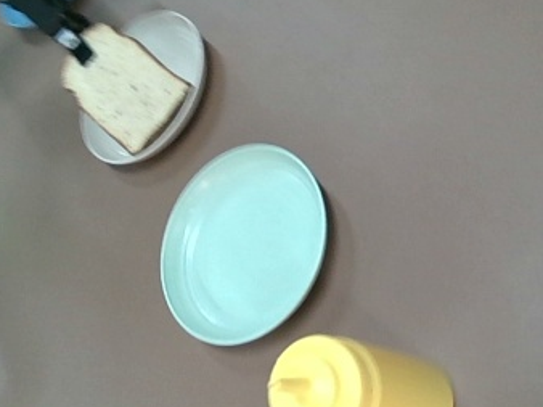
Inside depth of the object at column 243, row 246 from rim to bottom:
1.7 centimeters
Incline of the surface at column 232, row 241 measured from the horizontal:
2°
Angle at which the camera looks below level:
49°
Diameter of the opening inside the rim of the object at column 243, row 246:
18.6 centimeters
